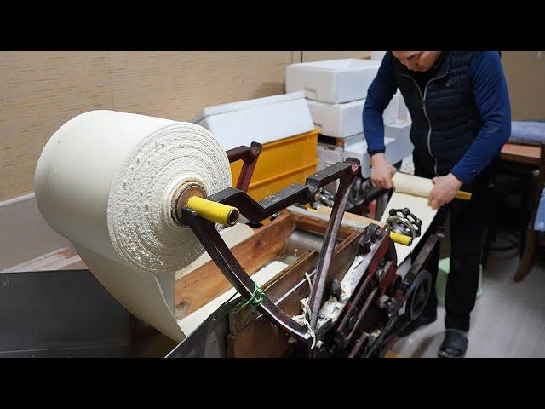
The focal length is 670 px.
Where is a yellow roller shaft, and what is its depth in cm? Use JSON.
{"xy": [214, 210], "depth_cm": 136.4}
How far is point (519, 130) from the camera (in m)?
3.031
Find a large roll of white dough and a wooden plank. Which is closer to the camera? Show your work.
Large roll of white dough: at (129, 201), depth: about 140.7 cm
Wooden plank: at (267, 331), depth: about 159.9 cm
Compare the depths: 140.7 < 159.9
Closer to the camera: large roll of white dough
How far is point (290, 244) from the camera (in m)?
1.981
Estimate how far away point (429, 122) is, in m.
2.286
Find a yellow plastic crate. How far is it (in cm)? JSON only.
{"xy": [281, 164], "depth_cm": 267.6}
